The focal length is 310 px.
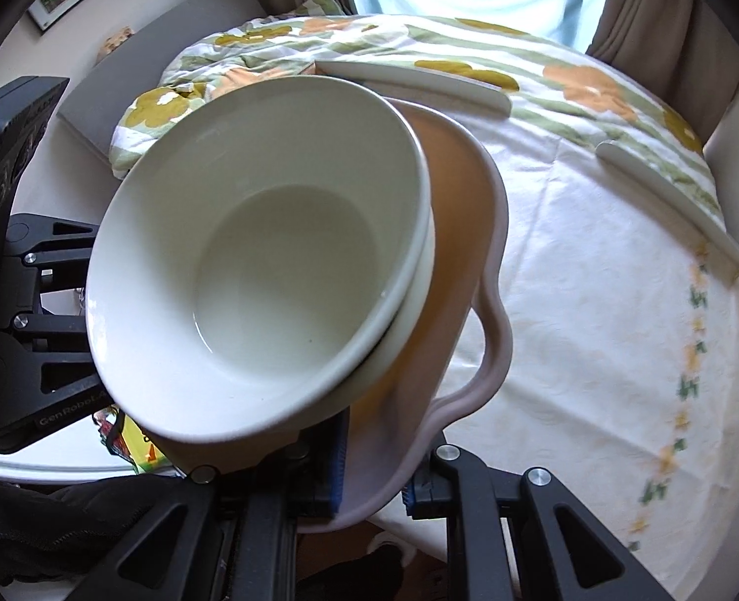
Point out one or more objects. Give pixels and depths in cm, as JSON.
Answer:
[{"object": "table", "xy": [615, 300], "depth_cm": 18.7}]

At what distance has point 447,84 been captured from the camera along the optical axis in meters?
0.269

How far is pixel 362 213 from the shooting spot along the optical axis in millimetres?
109

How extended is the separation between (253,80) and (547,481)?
42.00 inches

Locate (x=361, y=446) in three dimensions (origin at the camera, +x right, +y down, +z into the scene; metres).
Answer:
(-0.002, 0.043, 0.083)

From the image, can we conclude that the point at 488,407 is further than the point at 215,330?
Yes

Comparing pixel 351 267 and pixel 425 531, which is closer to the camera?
pixel 351 267

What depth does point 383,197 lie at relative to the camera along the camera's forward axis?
0.096m

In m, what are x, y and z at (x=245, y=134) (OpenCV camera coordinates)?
(-0.048, -0.066, 0.099)

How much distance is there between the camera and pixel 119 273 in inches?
3.28

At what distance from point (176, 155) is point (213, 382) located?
0.088m

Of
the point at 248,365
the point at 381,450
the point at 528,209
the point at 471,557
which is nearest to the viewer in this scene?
the point at 471,557

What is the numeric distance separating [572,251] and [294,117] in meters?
0.225

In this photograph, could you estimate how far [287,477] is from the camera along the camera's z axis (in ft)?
0.216

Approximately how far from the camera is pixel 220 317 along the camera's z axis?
11.0 centimetres

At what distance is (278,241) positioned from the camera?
11.6cm

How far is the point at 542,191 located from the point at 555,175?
30 mm

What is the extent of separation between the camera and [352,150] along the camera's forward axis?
0.315 ft
